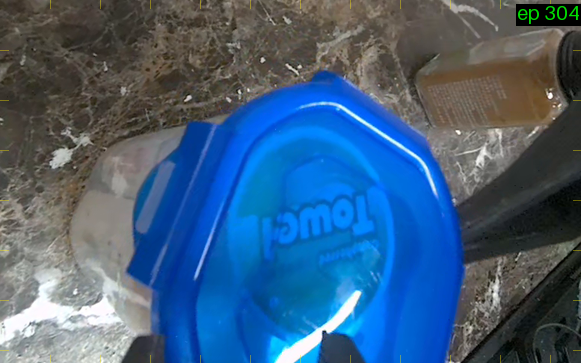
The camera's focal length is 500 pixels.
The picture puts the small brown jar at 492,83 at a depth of 30.7 centimetres.
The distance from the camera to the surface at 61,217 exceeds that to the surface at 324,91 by 10.2 centimetres.
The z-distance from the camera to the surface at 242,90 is 27.3 centimetres.
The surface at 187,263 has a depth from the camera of 10.4 centimetres.
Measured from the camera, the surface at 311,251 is 12.0 centimetres away.
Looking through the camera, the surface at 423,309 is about 13.7 centimetres away.
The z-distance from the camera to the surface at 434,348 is 13.9 centimetres.
